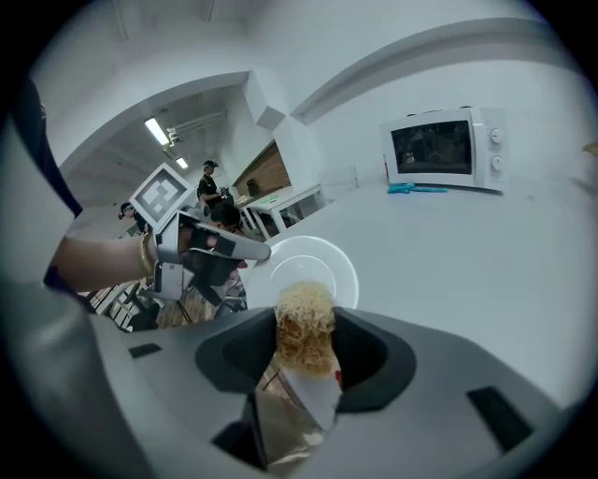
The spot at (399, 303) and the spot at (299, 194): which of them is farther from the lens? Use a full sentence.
Between the spot at (399, 303) and the spot at (299, 194), the one lying at greater depth is the spot at (299, 194).

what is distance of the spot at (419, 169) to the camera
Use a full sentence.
In this image, the depth of the spot at (419, 169) is roughly 38.7 centimetres.

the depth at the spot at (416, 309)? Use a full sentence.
The picture puts the spot at (416, 309) at a depth of 12.7 centimetres.

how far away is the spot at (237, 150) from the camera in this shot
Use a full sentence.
The z-distance from the camera to the spot at (237, 150) is 269.3 centimetres.

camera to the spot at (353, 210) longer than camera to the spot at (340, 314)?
yes

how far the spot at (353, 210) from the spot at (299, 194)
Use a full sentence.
From the spot at (353, 210) to the spot at (299, 194) it is 75.4 centimetres.

